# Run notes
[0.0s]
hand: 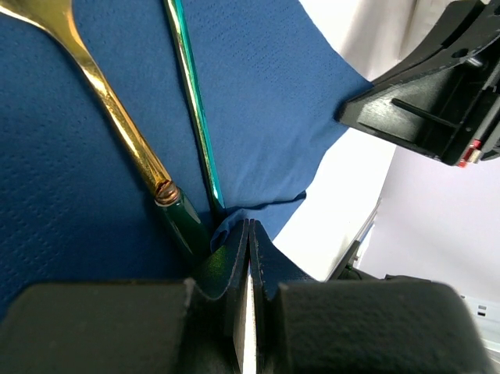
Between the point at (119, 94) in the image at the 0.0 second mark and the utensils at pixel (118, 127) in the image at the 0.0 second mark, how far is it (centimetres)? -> 0.9cm
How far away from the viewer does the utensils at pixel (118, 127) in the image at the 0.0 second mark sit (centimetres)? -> 8.2cm
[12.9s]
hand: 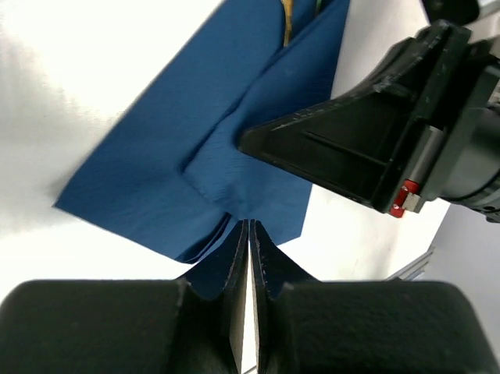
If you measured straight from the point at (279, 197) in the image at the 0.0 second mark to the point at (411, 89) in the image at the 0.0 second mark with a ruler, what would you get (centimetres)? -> 11.0cm
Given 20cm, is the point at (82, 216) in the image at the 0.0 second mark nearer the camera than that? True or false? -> True
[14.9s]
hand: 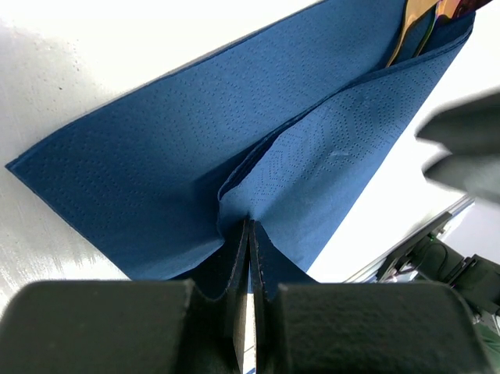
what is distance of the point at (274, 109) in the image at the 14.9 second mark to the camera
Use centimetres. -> 11.3cm
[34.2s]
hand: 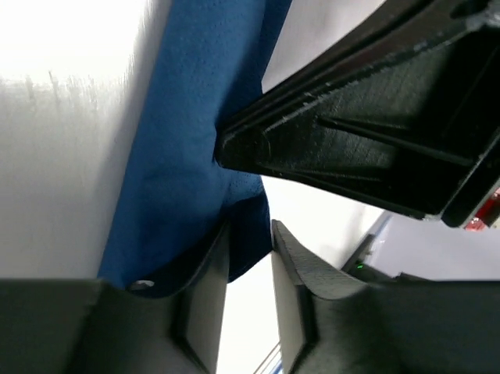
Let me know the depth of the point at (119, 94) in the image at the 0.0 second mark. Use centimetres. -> 8.0cm
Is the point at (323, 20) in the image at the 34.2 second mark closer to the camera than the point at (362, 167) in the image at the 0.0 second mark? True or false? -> True
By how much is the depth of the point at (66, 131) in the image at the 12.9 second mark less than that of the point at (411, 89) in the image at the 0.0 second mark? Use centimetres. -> 6.1cm
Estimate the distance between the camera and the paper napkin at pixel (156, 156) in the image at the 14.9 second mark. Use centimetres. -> 9.5cm
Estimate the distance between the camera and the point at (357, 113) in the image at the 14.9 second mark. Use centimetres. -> 14.0cm
